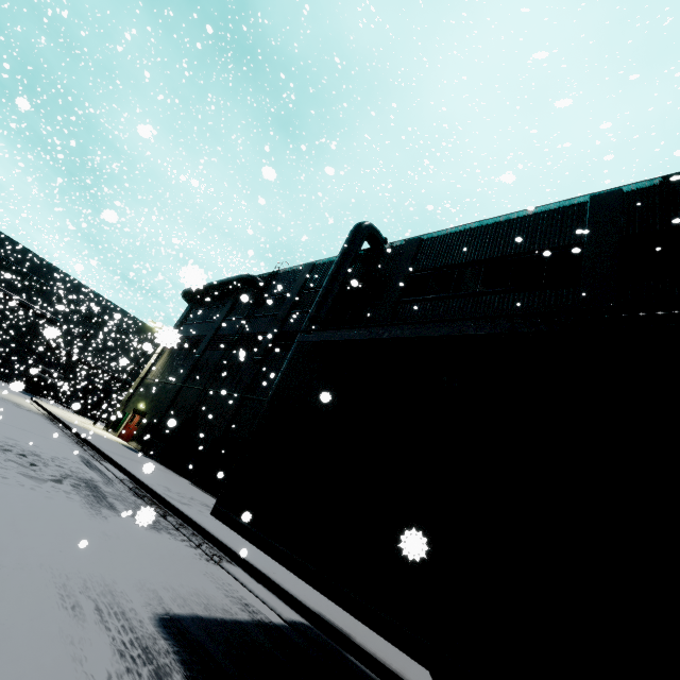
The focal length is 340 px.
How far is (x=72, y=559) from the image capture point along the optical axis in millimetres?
4465

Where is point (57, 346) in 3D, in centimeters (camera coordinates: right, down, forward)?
(-3702, 91, 4462)

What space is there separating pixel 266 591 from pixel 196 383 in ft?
63.3

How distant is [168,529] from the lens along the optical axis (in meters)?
7.87

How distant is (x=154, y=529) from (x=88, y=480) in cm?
339

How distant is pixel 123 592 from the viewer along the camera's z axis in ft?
13.7

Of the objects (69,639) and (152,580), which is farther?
(152,580)

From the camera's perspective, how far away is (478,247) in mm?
15031

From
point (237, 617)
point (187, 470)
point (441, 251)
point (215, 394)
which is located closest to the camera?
point (237, 617)

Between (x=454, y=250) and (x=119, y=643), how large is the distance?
1624 cm

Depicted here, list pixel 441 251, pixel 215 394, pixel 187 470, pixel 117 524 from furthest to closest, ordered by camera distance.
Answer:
pixel 215 394 > pixel 187 470 > pixel 441 251 > pixel 117 524

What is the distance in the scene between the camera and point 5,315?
42031mm

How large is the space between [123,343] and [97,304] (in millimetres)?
6593

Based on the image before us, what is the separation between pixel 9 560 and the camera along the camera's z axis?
380 centimetres

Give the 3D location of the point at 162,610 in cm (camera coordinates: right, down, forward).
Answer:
(-216, 329, 413)

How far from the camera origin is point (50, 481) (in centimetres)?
761

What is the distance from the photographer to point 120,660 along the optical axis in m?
2.99

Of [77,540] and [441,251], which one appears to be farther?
[441,251]

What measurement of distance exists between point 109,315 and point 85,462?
4659cm

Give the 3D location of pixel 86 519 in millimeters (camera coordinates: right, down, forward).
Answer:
(-4623, 3266, 6203)

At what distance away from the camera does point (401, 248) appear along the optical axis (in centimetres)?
1841

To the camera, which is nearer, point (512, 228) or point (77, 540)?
point (77, 540)

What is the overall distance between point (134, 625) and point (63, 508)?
3919 mm
